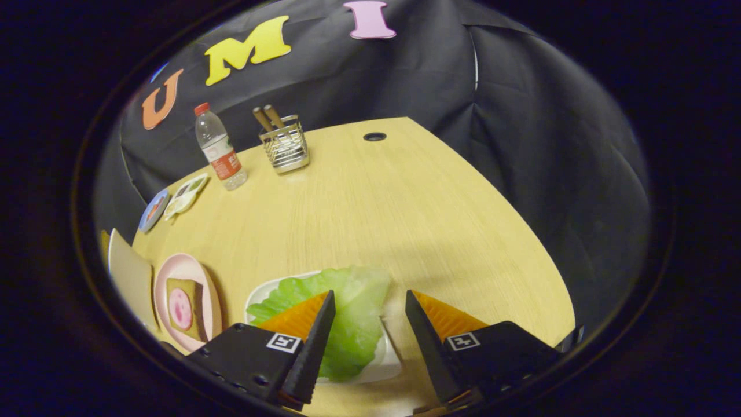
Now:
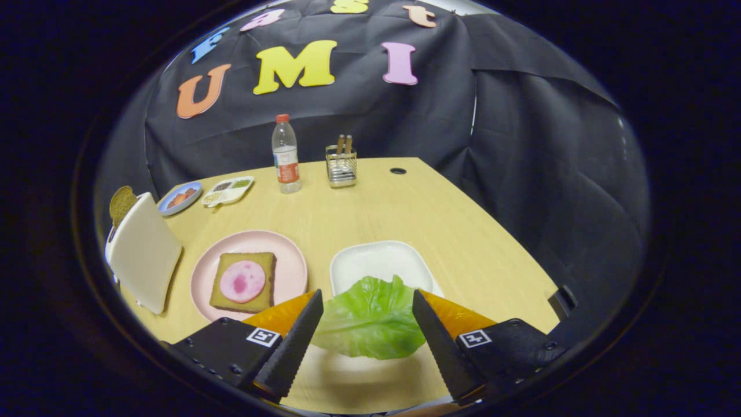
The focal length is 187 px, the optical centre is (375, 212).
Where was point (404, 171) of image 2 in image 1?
[383, 136]
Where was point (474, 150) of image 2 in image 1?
[482, 106]
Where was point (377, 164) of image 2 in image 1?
[347, 131]
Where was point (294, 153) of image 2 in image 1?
[224, 142]
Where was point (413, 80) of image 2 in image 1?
[390, 33]
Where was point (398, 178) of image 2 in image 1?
[373, 146]
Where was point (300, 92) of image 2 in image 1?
[254, 70]
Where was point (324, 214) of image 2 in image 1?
[254, 218]
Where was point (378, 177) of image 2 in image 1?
[344, 149]
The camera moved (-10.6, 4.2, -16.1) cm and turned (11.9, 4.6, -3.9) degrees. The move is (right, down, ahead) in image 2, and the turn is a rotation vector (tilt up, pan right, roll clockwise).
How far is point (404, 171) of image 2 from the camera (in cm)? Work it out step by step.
Same point in image 1: (383, 136)
Lens distortion: too large to triangulate
Depth ~ 64.7 cm
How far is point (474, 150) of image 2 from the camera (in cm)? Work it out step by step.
Same point in image 1: (482, 106)
Lens distortion: too large to triangulate
Depth ~ 82.3 cm
